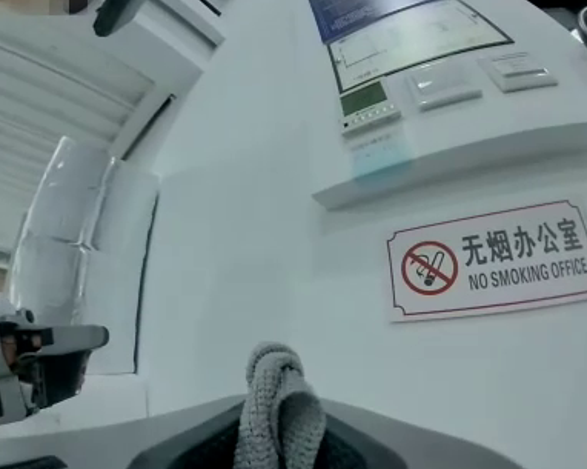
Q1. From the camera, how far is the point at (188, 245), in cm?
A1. 55.3cm

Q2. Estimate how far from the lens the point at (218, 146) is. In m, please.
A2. 0.638m

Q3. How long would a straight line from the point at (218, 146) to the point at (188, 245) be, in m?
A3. 0.296m

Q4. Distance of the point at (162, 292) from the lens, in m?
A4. 0.553m

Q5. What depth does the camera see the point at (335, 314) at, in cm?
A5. 29.7cm

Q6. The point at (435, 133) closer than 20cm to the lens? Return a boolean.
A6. False

